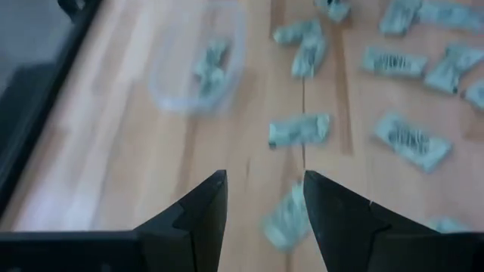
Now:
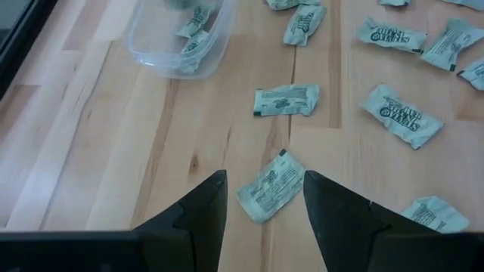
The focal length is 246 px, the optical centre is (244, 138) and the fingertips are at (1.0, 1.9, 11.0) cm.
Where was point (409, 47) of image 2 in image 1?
[411, 72]
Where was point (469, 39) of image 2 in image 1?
[468, 61]
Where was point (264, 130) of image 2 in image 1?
[280, 160]
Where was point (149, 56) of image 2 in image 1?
[168, 95]
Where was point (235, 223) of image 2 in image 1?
[260, 250]
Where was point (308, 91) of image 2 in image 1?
[318, 120]
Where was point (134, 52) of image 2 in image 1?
[154, 93]
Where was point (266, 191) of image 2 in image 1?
[287, 221]
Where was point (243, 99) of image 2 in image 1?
[258, 131]
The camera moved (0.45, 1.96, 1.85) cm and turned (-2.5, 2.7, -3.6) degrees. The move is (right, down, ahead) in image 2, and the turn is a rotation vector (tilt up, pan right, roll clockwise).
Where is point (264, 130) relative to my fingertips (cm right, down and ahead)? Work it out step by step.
Same point in image 1: (280, 160)
Lens distortion: small
Without the rotation = (280, 160) rotated by (2.5, -2.7, 3.6) degrees = (267, 151)
Parallax in y = 151 - 130 = 21 px
Pixels from centre = 151 - 138 = 13 px
Depth = (focal length * move down - pixels from centre * move ahead) / parallax = (246 * 1.96 - 13 * 1.85) / 21 = (482.16 - 24.05) / 21 = 458.11 / 21 = 21.8 cm
Right of the camera = (x - centre x) * depth / focal length = (264 - 244) * 21.8 / 246 = 1.8 cm
Down from the camera = (y - centre y) * depth / focal length = (130 - 138) * 21.8 / 246 = -0.7 cm
Offset = (right, down, depth) - fingertips = (1.8, -0.7, 21.8) - (1.0, 1.9, 11.0) = (0.8, -2.6, 10.8) cm
Would closing now pinch that exact spot? no
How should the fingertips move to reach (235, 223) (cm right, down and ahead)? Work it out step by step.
Same point in image 1: (260, 250)
Lens distortion: small
Without the rotation = (260, 250) rotated by (2.5, -2.7, 3.6) degrees = (242, 238)
Parallax in y = 238 - 223 = 15 px
Pixels from centre = 238 - 138 = 100 px
Depth = (focal length * move down - pixels from centre * move ahead) / parallax = (246 * 1.96 - 100 * 1.85) / 15 = (482.16 - 185) / 15 = 297.16 / 15 = 19.8 cm
Right of the camera = (x - centre x) * depth / focal length = (235 - 244) * 19.8 / 246 = -0.7 cm
Down from the camera = (y - centre y) * depth / focal length = (223 - 138) * 19.8 / 246 = 6.8 cm
Offset = (right, down, depth) - fingertips = (-0.7, 6.8, 19.8) - (1.0, 1.9, 11.0) = (-1.7, 4.9, 8.8) cm
Would closing now pinch that exact spot? no
